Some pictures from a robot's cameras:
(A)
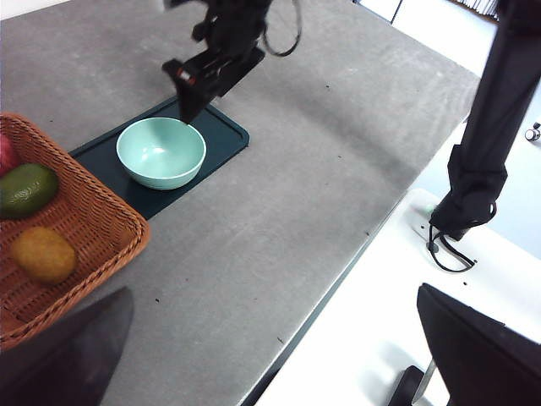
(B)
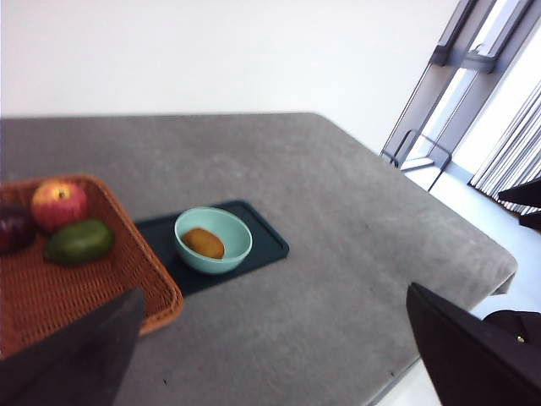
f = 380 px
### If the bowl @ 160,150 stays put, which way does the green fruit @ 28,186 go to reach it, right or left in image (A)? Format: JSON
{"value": "right"}

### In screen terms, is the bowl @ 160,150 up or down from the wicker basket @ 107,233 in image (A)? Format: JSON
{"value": "up"}

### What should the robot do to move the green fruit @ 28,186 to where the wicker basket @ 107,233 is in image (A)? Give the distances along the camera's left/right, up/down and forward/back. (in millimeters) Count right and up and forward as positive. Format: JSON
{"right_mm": 83, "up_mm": -59, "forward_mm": 27}

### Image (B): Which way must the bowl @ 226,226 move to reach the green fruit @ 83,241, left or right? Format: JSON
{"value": "left"}

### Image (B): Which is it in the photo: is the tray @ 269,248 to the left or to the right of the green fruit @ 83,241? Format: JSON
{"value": "right"}

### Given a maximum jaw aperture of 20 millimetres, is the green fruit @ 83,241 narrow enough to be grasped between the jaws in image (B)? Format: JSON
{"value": false}

